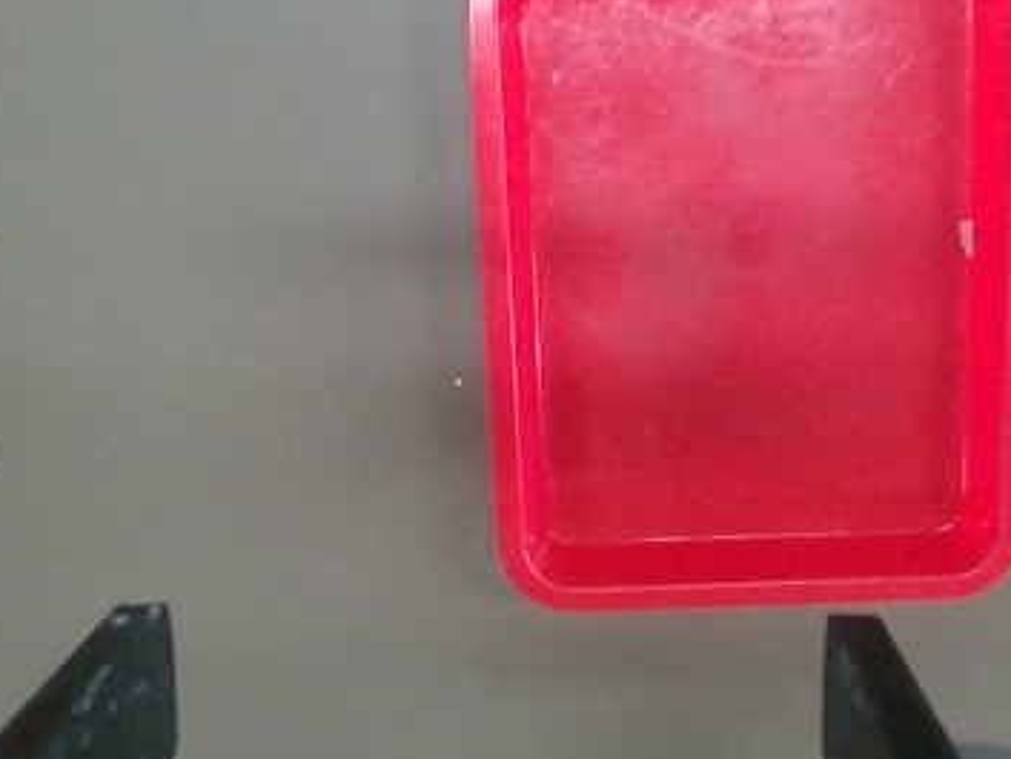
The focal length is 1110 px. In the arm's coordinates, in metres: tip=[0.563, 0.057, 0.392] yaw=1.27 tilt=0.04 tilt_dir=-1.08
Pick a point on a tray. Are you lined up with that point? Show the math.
Tray: at (757, 141)
Spot straight below the gripper: (573, 241)
Gap right in the picture ~ 0.091 m
Gap up in the picture ~ 0.048 m
Picture right, in the arm's axes = (cos(yaw), sin(yaw)) = (cos(1.27), sin(1.27)) = (0.296, 0.955)
Picture up, in the arm's axes = (-sin(yaw), cos(yaw)) = (-0.955, 0.296)
Move = gap right * picture right + gap up * picture up = 0.091 * (0.296, 0.955) + 0.048 * (-0.955, 0.296) = (-0.019, 0.101) m
Goal = tip + move = (0.563, 0.057) + (-0.019, 0.101) = (0.544, 0.158) m
Distance to move = sqrt((-0.019)**2 + 0.101**2) = 0.103 m
Lined up (within 0.02 m)? 0.103 >= 0.02, so no
